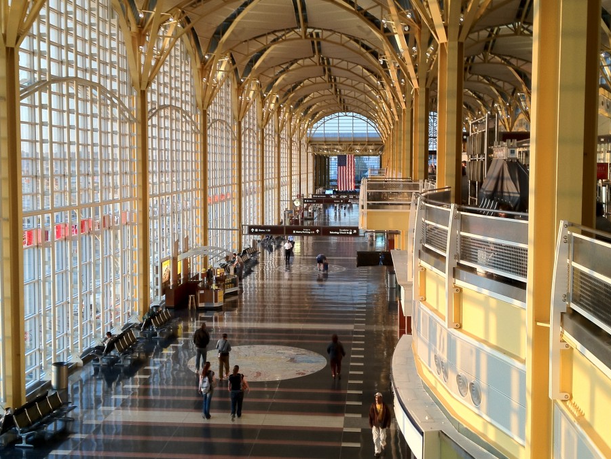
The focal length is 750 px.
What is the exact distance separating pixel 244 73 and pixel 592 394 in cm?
5034

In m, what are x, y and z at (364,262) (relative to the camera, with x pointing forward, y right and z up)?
(43.69, 3.47, -1.91)

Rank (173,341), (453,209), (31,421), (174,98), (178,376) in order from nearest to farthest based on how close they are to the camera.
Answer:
(453,209) → (31,421) → (178,376) → (173,341) → (174,98)

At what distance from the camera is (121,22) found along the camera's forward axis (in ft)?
93.1

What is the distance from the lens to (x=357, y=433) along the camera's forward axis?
17294 mm

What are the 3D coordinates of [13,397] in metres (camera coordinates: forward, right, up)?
(19.16, -7.53, -4.32)

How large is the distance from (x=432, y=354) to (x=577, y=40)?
507 cm

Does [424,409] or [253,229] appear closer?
[424,409]

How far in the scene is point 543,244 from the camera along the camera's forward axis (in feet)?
24.0

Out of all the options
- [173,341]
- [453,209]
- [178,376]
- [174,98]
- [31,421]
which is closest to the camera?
[453,209]

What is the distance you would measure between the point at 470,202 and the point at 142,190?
48.7ft

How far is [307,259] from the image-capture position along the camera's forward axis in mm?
52786

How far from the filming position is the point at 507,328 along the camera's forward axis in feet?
27.2

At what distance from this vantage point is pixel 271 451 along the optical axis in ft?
52.9

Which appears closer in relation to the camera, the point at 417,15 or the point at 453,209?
the point at 453,209

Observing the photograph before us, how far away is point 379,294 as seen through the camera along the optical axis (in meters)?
37.5

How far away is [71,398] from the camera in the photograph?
795 inches

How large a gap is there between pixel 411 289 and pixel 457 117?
756 cm

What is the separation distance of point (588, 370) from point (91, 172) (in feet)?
73.1

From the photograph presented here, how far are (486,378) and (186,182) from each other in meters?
32.2

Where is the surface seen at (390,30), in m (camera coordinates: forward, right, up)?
(39.36, 4.48, 10.44)

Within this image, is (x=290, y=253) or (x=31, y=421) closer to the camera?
(x=31, y=421)

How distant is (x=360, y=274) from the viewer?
45035mm
